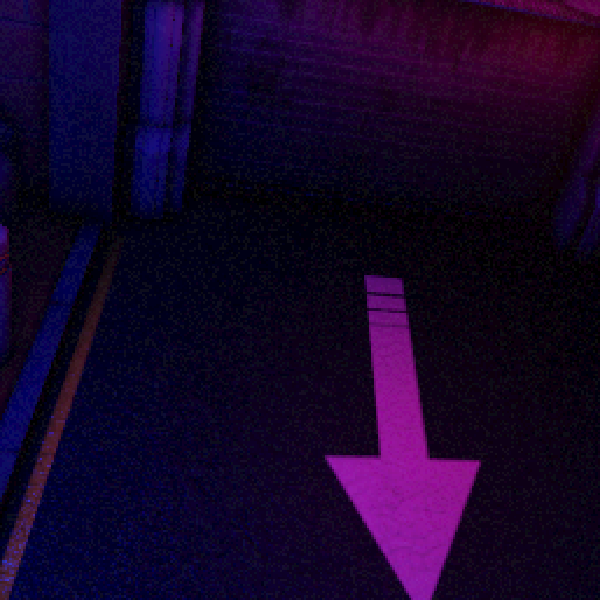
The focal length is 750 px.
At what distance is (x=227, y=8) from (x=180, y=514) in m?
3.94

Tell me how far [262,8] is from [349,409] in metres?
3.43

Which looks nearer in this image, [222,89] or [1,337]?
[1,337]

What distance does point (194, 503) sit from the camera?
5359 mm

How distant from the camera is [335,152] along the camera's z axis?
24.3ft

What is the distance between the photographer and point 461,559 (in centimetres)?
527

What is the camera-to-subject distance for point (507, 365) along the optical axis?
21.4 feet

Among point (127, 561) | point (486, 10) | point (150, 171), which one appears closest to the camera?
point (127, 561)

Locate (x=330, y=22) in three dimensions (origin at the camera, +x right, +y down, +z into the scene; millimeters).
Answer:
(252, -2476, 6402)

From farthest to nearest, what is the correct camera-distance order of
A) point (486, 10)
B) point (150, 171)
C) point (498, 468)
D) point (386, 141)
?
point (386, 141)
point (150, 171)
point (486, 10)
point (498, 468)

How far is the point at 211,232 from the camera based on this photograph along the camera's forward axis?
7211 millimetres

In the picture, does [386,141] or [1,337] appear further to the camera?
[386,141]

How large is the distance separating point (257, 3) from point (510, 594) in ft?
16.0

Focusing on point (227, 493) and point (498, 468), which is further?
point (498, 468)

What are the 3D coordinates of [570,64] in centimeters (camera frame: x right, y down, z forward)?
(260, -224, 663)

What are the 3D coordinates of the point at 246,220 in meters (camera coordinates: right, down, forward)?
(-0.49, -0.80, 7.40)

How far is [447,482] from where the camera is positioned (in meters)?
5.66

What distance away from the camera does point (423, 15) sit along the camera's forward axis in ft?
20.7

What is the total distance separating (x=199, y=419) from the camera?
5.79 m

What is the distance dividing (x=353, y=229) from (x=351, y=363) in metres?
1.69

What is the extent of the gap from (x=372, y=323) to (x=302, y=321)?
1.98 ft

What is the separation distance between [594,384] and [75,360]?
4160mm

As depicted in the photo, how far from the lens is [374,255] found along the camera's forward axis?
729 cm
